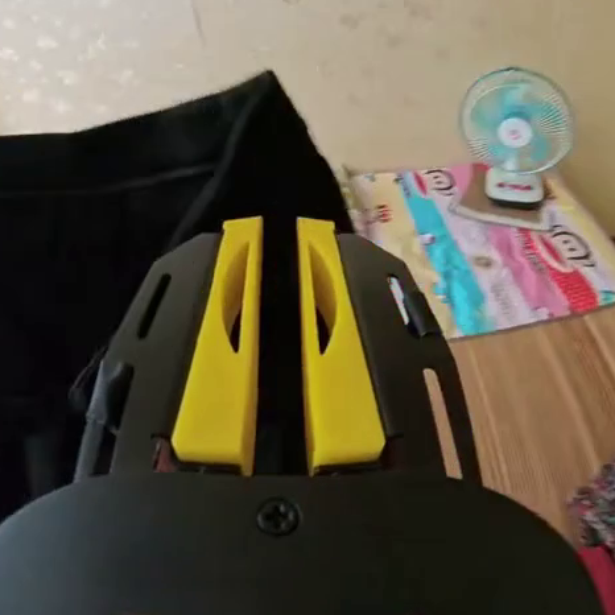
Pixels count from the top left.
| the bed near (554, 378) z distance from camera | 0.71 metres |
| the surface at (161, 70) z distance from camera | 1.10 metres |
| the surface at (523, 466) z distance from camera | 0.62 metres |
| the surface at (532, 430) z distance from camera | 0.66 metres |
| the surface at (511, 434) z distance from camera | 0.67 metres |
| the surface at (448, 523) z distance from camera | 0.05 metres |
